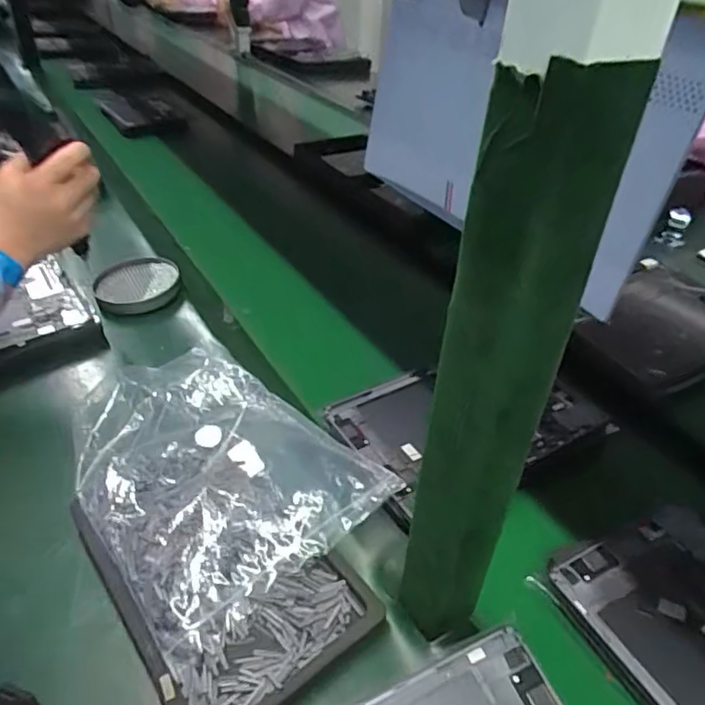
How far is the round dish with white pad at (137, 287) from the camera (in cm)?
78.4
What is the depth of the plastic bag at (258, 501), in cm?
52.2
